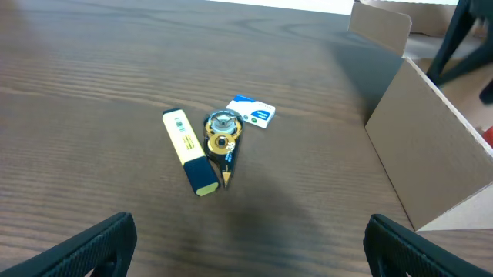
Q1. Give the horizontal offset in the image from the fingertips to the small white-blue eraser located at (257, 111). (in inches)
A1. Estimate: 0.5 inches right.

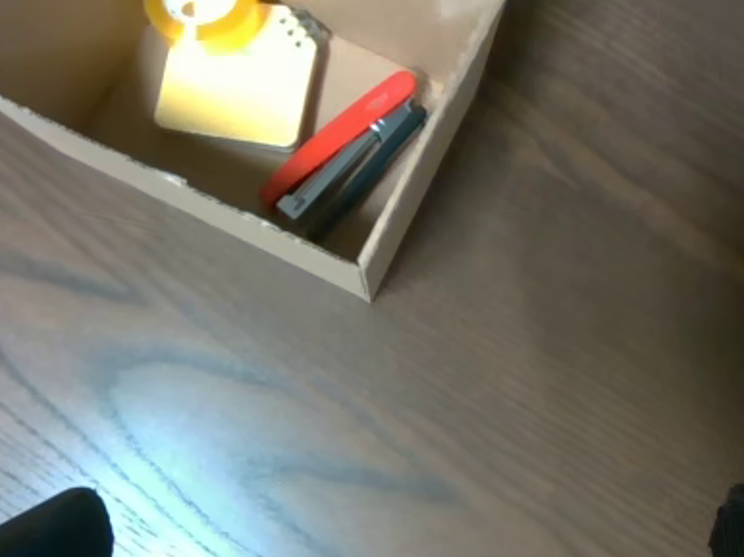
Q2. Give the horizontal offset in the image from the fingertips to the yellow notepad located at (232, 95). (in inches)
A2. Estimate: 3.7 inches left.

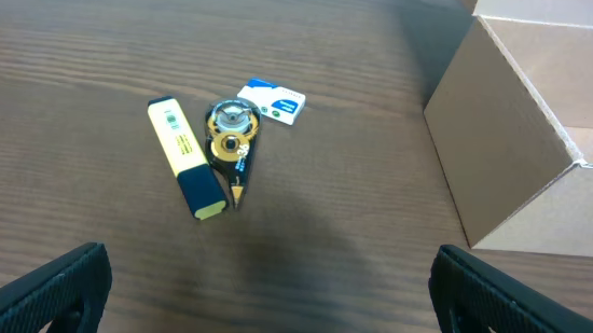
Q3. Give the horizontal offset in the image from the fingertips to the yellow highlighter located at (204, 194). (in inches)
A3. Estimate: 1.6 inches left.

